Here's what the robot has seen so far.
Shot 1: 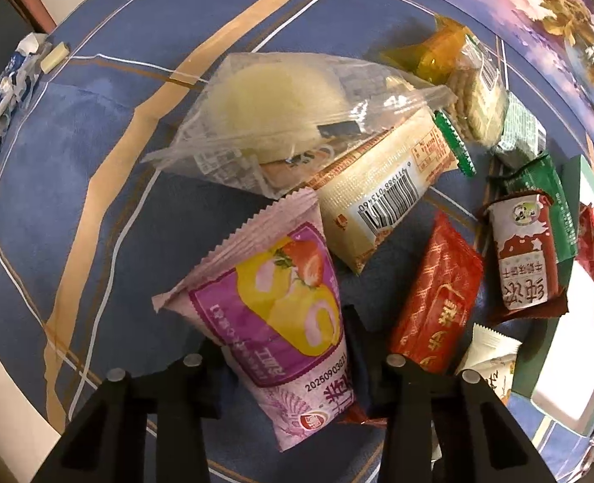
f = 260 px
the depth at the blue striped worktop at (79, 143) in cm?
Somewhere near 13.4 cm.
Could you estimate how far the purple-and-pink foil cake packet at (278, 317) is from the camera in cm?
7.4 cm.
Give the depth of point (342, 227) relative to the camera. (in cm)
The depth is 10.6 cm.
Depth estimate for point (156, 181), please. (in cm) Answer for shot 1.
13.2 cm from the camera.
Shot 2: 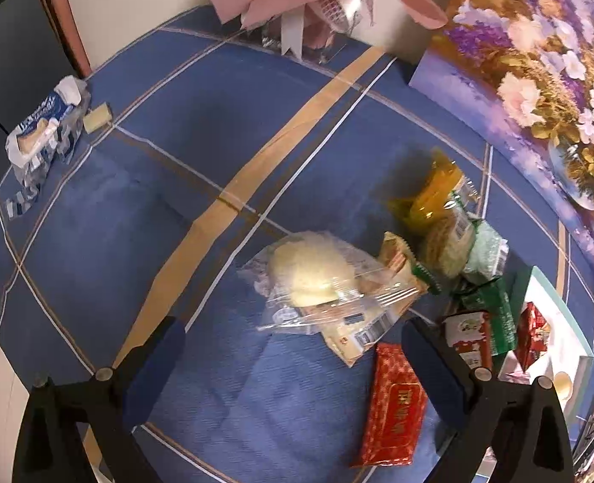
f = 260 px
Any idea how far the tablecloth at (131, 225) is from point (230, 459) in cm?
I'd say 22.3 cm.
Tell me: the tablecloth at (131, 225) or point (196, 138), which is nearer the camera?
The tablecloth at (131, 225), by the look of it.
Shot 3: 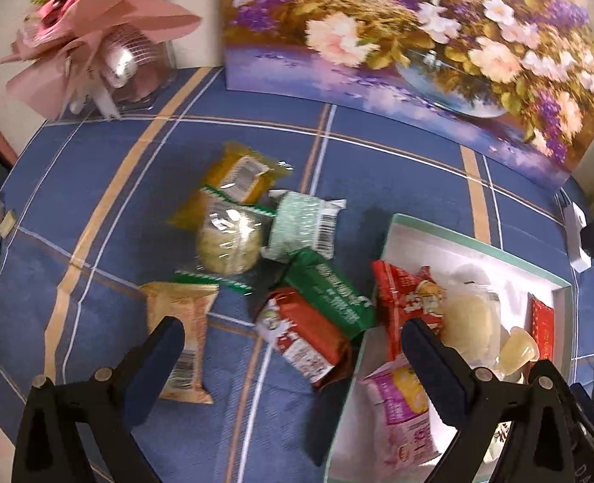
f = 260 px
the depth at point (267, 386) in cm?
Roughly 18.3 cm from the viewpoint.
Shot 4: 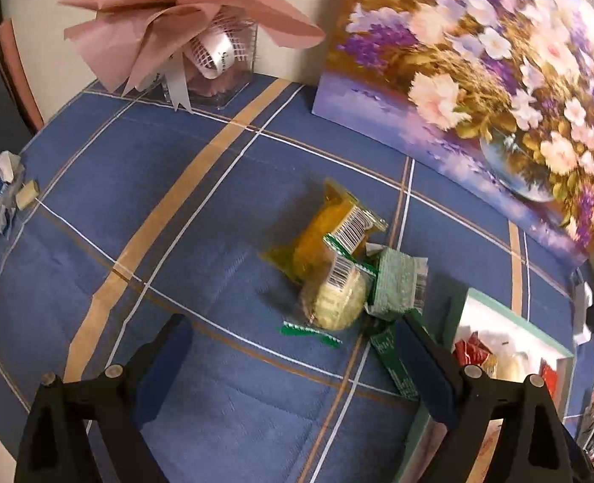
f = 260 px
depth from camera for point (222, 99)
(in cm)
Estimated at 32.8 cm.
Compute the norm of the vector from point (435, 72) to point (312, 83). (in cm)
My estimate is 21.1 cm.
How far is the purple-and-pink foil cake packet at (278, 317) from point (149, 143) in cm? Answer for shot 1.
It's about 13.5 cm.
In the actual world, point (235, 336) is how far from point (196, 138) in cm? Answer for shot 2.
It's about 19.8 cm.
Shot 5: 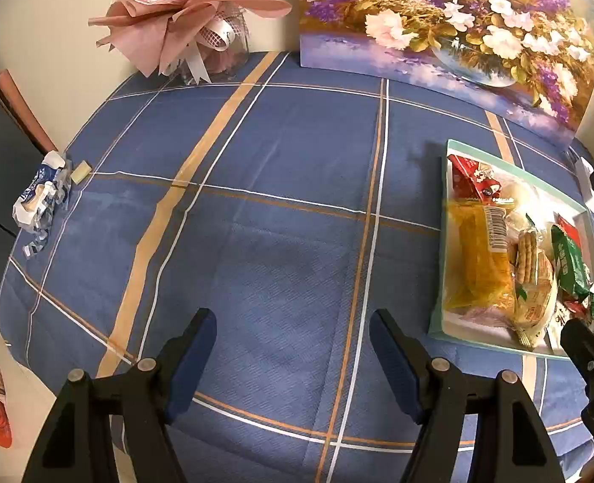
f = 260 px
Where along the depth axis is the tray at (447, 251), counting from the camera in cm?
20.0 cm or so.
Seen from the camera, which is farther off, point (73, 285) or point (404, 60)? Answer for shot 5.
Point (404, 60) is further away.
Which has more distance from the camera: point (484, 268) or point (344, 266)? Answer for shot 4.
point (484, 268)
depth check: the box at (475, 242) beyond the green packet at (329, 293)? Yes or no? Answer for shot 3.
Yes.
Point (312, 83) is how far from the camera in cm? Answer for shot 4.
37.9 cm or so.
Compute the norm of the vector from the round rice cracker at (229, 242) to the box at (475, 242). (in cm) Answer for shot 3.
22.6 cm or so.
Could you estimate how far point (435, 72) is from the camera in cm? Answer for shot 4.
23.2 cm from the camera.
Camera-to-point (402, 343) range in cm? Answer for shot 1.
Approximately 10.8 cm.
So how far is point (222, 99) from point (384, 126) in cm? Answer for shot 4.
It comes to 23.2 cm.
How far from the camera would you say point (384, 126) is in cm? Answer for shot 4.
That's 31.4 cm.
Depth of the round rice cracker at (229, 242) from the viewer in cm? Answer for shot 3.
Estimated at 18.8 cm.
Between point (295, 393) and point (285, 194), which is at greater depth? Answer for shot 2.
Point (285, 194), by depth.
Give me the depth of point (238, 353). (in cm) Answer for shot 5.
It's roughly 20.5 cm from the lens.
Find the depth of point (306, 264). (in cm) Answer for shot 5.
23.9 cm or so.
